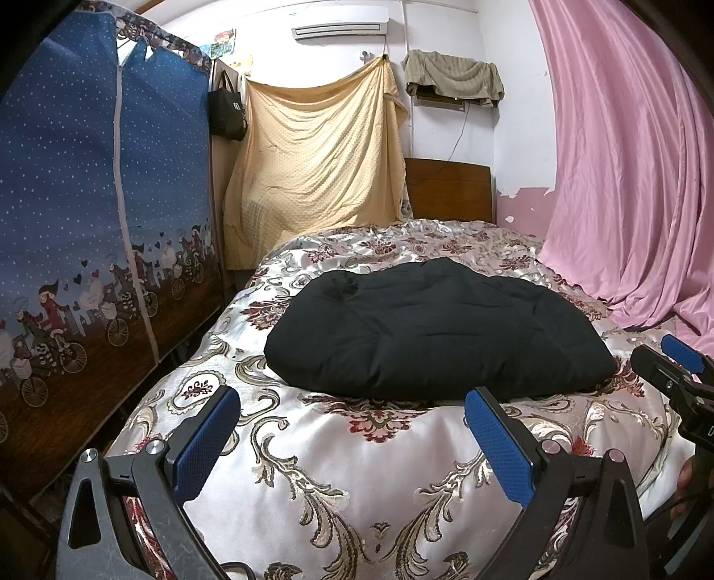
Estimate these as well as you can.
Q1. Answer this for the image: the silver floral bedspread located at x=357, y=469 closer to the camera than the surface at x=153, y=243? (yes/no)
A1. yes

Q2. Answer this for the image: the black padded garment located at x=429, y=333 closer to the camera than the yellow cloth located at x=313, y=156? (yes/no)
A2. yes

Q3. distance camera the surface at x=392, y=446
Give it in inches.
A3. approx. 7.6 inches

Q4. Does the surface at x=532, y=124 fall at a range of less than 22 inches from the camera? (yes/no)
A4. no

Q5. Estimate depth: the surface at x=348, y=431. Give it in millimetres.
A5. approx. 212 millimetres

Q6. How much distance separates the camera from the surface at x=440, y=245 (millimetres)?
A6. approx. 1117 millimetres

